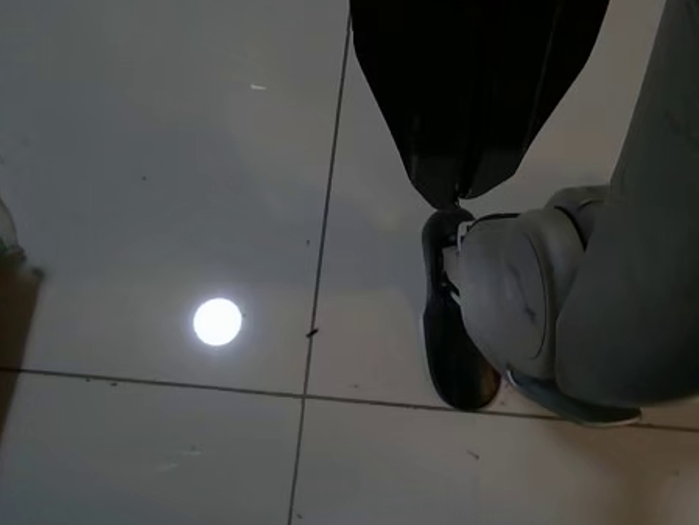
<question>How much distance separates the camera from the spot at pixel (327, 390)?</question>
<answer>56.9 centimetres</answer>
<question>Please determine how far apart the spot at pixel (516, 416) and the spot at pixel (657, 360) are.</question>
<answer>42.1 centimetres</answer>
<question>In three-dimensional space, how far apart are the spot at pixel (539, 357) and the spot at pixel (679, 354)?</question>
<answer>7.9 centimetres</answer>
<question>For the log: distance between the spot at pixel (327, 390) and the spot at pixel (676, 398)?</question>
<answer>41.6 centimetres</answer>
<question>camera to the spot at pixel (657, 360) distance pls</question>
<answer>16.4 centimetres</answer>
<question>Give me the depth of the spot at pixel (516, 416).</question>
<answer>56.3 centimetres</answer>
